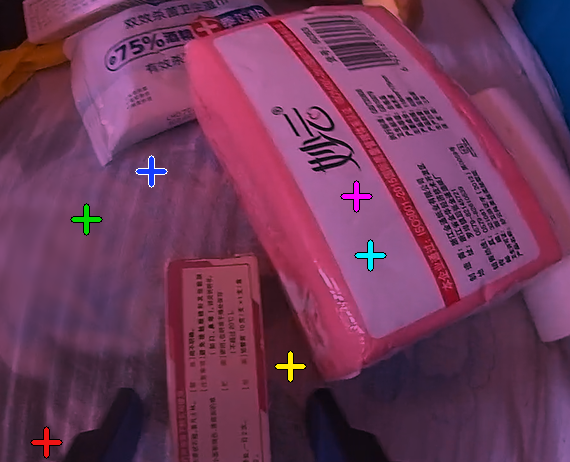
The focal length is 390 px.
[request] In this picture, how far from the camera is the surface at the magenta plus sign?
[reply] 10.0cm.
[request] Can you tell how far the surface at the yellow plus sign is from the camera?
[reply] 12.5cm.
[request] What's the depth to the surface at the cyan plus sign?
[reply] 9.5cm.
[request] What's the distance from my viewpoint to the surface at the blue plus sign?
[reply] 14.5cm.
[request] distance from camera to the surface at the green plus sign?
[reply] 13.2cm.
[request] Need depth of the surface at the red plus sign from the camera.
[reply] 9.9cm.
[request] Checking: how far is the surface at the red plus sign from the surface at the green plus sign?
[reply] 8.2cm.
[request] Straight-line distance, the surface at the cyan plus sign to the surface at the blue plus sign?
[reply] 9.3cm.
